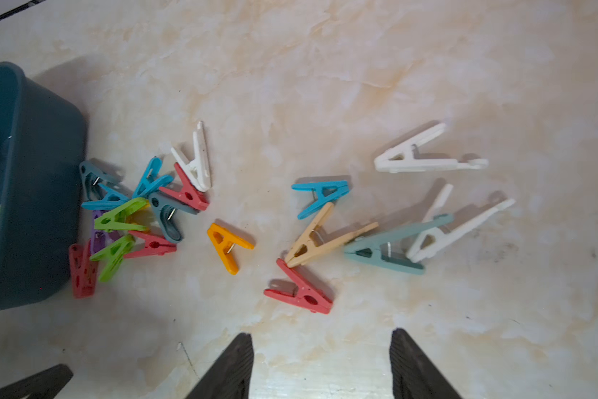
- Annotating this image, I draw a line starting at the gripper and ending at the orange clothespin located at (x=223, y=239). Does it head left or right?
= left
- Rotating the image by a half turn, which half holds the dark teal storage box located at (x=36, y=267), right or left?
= right
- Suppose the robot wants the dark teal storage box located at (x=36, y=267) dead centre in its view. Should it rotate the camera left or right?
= left
